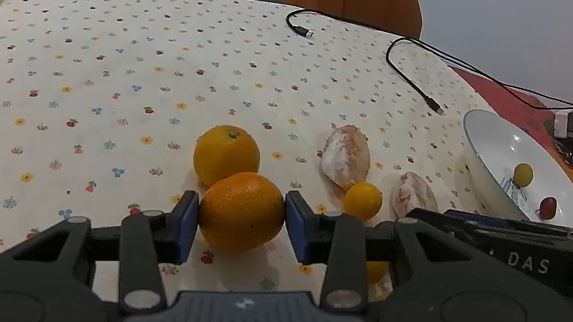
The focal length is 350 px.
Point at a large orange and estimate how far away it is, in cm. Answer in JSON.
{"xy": [241, 212], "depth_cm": 13.8}
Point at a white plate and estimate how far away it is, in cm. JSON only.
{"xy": [497, 145], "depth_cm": 32.2}
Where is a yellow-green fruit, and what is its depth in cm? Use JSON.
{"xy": [523, 172], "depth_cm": 27.9}
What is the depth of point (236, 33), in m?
0.387
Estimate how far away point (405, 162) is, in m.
0.271
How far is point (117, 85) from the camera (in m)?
0.254
